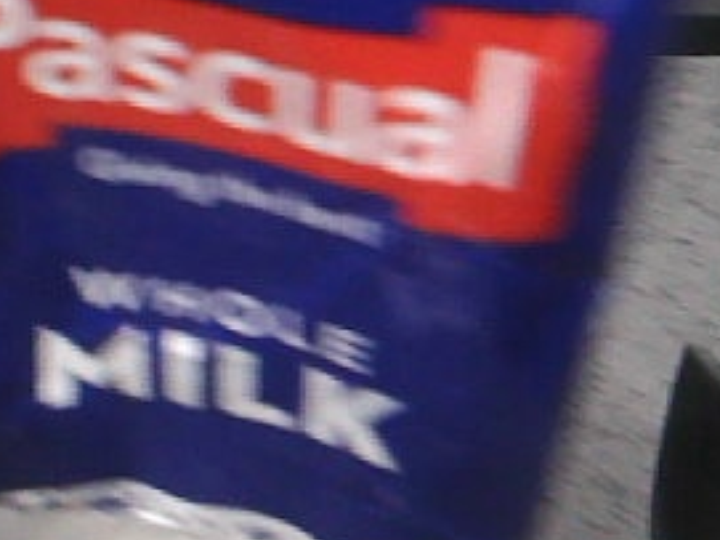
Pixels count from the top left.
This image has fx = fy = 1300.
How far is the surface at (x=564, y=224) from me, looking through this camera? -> 4.4 inches
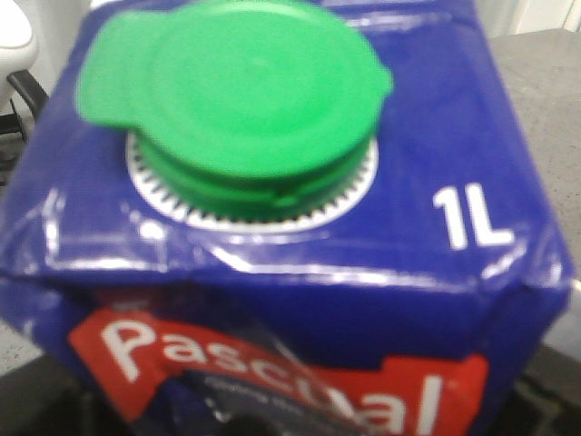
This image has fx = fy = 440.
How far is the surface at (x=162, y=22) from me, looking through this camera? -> 2.4 inches
